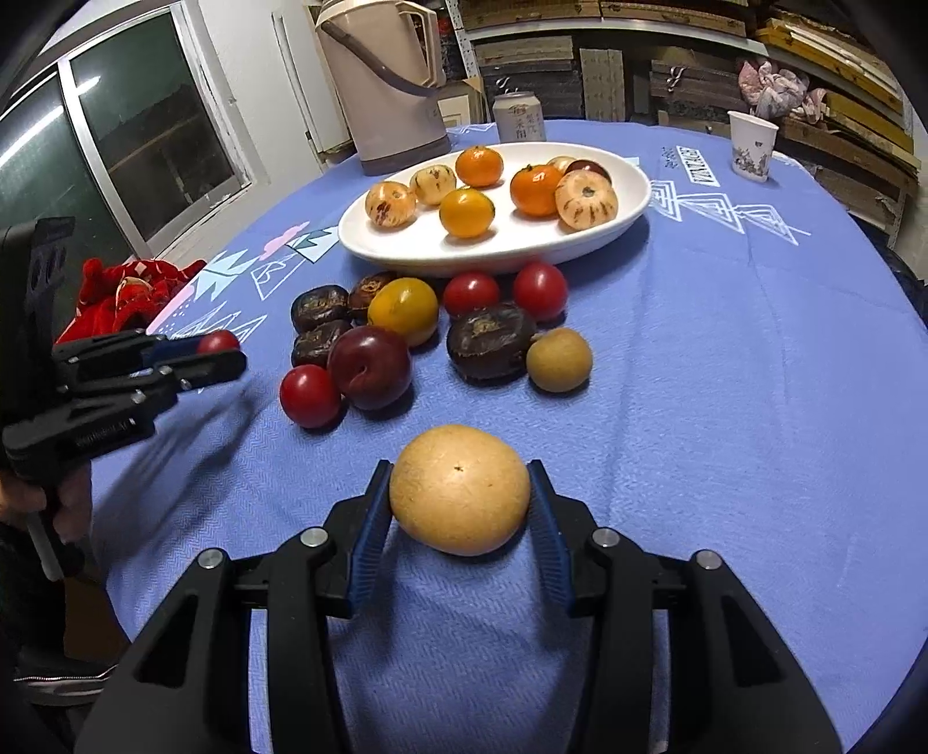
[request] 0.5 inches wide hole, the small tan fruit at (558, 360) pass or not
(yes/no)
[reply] No.
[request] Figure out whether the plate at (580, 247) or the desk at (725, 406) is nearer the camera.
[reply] Measured from the camera, the closer of the desk at (725, 406) and the plate at (580, 247) is the desk.
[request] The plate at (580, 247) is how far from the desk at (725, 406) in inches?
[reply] The plate at (580, 247) lies at a distance from the desk at (725, 406) of about 4.6 inches.
